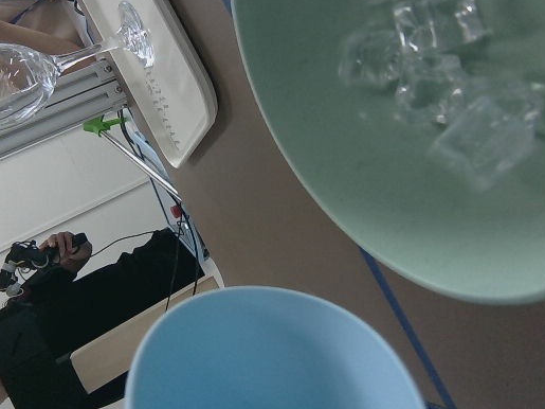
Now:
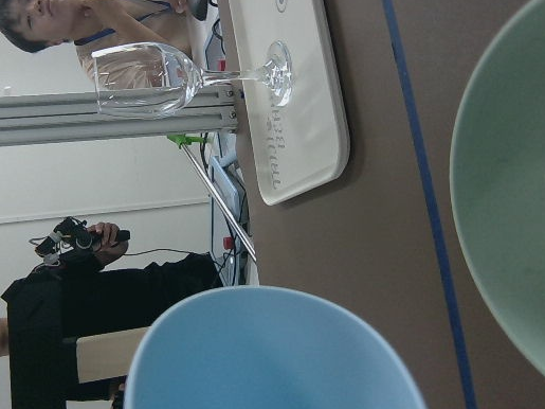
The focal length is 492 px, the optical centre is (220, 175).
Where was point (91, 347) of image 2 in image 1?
[87, 356]
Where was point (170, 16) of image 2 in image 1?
[46, 6]
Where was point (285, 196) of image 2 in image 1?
[184, 155]
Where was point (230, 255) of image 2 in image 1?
[182, 222]
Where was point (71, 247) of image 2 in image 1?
[32, 270]
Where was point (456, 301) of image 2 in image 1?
hidden
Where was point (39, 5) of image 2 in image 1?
out of view
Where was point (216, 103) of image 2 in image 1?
[97, 83]
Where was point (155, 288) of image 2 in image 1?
[132, 277]
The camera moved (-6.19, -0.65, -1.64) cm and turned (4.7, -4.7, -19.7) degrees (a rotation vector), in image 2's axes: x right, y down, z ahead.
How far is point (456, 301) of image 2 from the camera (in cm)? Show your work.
In image 1: hidden, so can't triangulate
Depth ≈ 30.1 cm
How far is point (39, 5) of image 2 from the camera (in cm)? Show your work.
In image 1: out of view, so can't triangulate
Depth ≈ 138.0 cm
